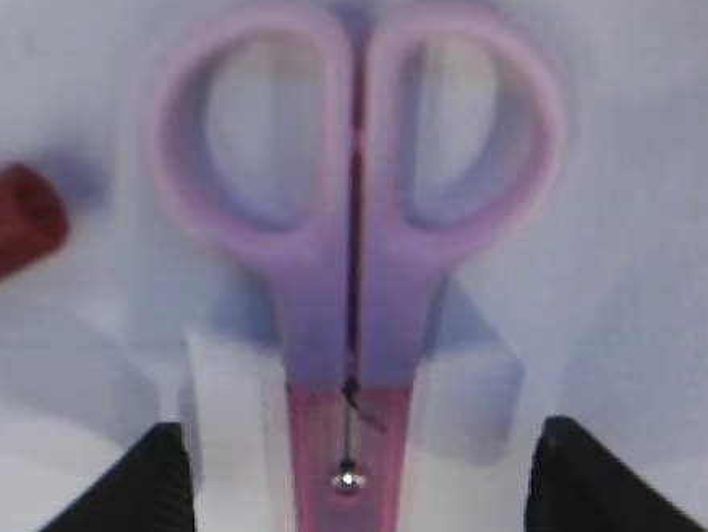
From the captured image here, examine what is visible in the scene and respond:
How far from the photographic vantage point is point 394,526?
132 millimetres

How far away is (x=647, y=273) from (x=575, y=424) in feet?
0.080

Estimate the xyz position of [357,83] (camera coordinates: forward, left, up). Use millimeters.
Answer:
(102, 0, 23)

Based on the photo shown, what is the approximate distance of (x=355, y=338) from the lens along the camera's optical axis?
4.55 inches

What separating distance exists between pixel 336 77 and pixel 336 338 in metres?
0.037

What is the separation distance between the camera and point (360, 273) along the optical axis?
0.366 ft

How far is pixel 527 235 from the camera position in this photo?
0.111 metres

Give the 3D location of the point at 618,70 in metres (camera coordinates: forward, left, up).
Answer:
(0.102, -0.034, 0.025)

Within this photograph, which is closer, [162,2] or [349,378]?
[162,2]

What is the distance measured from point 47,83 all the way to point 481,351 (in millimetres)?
70

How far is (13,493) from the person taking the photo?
0.128m

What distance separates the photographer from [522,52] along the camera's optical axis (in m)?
0.100

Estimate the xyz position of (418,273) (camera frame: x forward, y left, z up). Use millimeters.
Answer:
(112, -9, -1)

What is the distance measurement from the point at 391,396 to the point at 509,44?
0.053 metres

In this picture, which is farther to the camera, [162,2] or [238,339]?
[238,339]

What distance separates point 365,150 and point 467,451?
0.174ft

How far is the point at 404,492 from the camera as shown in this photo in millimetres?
131

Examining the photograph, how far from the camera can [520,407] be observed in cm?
12.4

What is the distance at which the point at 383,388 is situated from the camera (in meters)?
0.119

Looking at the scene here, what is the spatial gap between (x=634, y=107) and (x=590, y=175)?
0.40 inches
